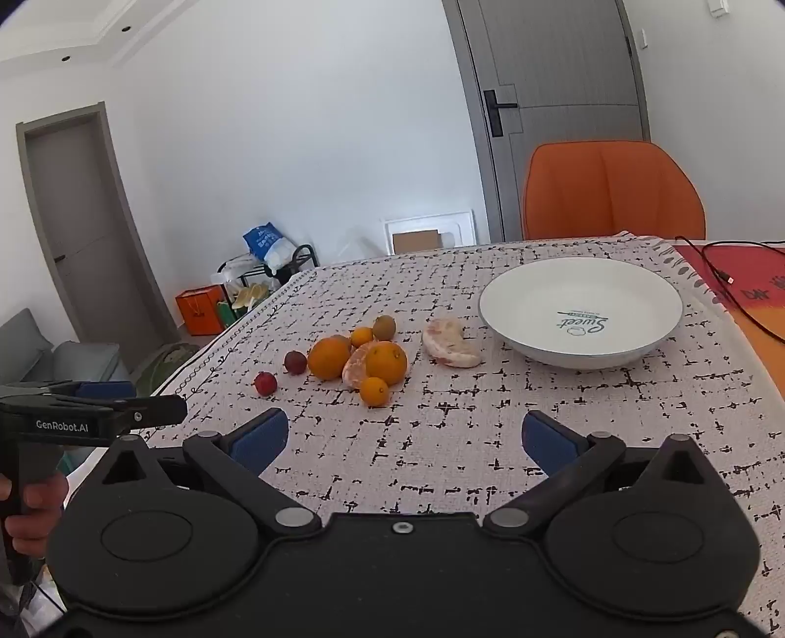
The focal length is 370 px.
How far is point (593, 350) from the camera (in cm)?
29.8
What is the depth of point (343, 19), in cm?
137.6
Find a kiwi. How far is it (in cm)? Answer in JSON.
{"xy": [385, 324], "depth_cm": 39.6}
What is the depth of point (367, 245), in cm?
199.3
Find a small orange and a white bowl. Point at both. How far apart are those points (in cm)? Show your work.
Small orange: pixel (374, 390), depth ≈ 30.2 cm
White bowl: pixel (579, 313), depth ≈ 35.6 cm
Difference across the image ≈ 22.0 cm
Depth difference = 35.6 − 30.2 = 5.4 cm
Distance = √(difference across the image² + depth difference²) = √(22.0² + 5.4²) = 22.7 cm
